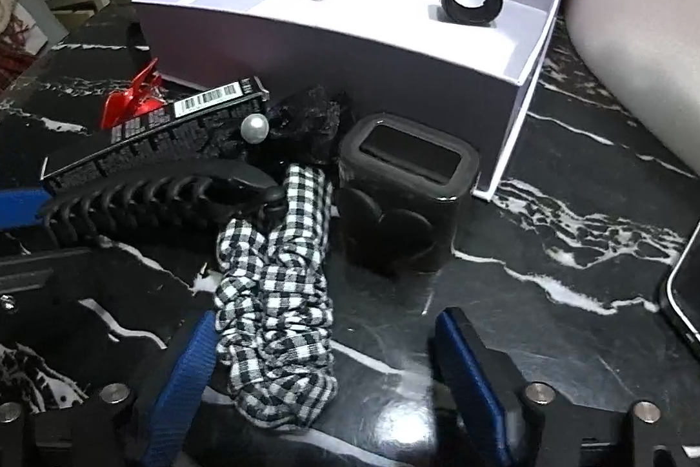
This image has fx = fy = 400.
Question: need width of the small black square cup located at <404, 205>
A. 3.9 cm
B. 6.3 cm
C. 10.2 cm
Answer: A

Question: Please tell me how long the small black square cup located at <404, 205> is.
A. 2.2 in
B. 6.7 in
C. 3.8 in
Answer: A

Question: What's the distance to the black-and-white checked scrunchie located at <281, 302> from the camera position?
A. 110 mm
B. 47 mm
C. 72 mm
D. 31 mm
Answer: A

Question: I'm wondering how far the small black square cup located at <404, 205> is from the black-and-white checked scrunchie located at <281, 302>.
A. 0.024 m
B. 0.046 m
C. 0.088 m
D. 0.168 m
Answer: B

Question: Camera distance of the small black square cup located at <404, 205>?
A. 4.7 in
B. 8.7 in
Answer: A

